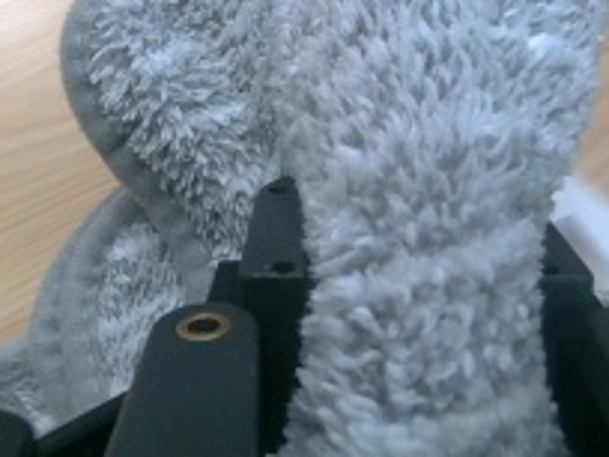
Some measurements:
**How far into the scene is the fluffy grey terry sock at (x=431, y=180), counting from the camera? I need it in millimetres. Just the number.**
78

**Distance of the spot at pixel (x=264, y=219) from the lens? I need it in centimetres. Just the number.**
9.6

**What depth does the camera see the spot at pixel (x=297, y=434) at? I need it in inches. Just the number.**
3.0

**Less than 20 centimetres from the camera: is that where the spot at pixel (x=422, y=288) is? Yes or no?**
yes

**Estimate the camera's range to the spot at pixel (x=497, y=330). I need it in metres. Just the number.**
0.073

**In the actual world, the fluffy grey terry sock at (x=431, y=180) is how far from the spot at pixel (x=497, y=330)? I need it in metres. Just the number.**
0.019

